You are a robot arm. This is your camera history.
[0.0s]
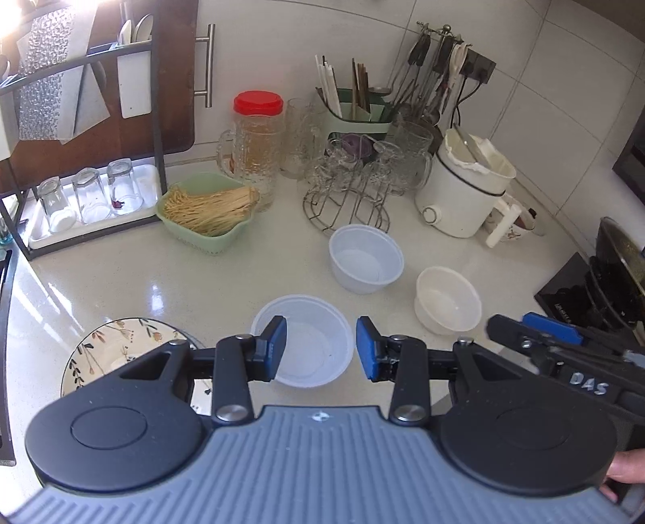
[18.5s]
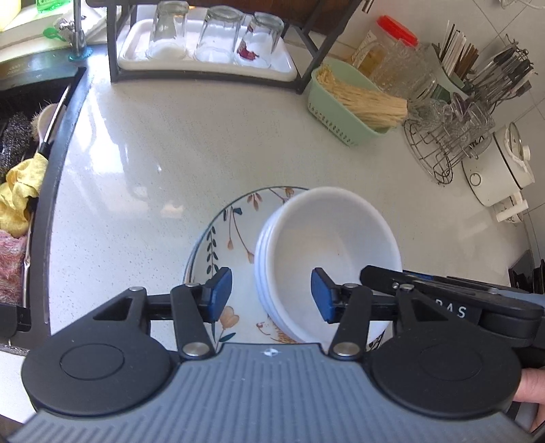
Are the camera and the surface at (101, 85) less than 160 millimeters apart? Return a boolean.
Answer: false
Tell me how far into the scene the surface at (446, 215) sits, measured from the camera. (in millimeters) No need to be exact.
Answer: 413 millimeters
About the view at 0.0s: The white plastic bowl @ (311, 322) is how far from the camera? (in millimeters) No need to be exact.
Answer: 399 millimeters
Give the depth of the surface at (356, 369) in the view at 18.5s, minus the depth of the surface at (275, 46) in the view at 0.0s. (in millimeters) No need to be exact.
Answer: -419 millimeters
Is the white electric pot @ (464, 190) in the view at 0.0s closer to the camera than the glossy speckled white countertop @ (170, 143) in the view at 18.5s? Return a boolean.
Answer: false
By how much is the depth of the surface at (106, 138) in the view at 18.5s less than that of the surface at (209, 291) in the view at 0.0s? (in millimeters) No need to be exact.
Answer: 163 millimeters
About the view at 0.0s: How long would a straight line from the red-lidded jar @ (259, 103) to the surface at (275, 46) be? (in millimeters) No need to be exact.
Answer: 134 millimeters
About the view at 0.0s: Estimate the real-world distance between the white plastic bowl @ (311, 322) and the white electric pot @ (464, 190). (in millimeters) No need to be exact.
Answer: 377 millimeters
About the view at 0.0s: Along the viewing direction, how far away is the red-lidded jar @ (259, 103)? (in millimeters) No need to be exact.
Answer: 471 millimeters
